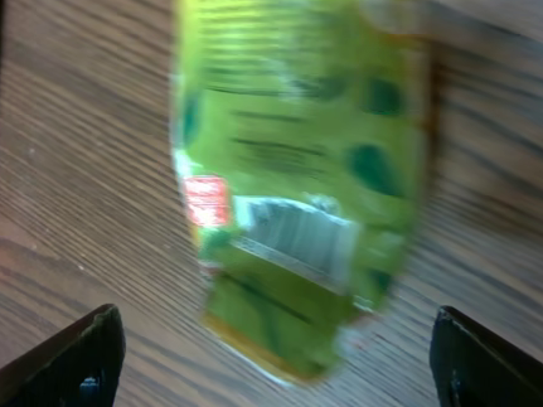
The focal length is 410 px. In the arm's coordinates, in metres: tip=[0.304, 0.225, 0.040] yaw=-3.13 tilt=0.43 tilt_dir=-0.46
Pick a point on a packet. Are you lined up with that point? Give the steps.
Packet: pixel (299, 137)
Going straight down, the gripper lands at: (281, 317)
Offset right in the image ≈ 0.001 m
Offset up in the image ≈ 0.043 m
Image right, in the arm's axes = (cos(yaw), sin(yaw)) = (cos(-3.13), sin(-3.13)) = (-1.000, -0.012)
Image up, in the arm's axes = (-sin(yaw), cos(yaw)) = (0.012, -1.000)
Move = offset right × image right + offset up × image up = 0.001 × (-1.000, -0.012) + 0.043 × (0.012, -1.000) = (0.000, -0.043) m
Target = tip + move = (0.304, 0.225) + (0.000, -0.043) = (0.304, 0.182) m
Distance to move = √(0.000² + (-0.043)²) = 0.043 m
Lined up (within 0.02 m)? 0.043 ≥ 0.02, so no
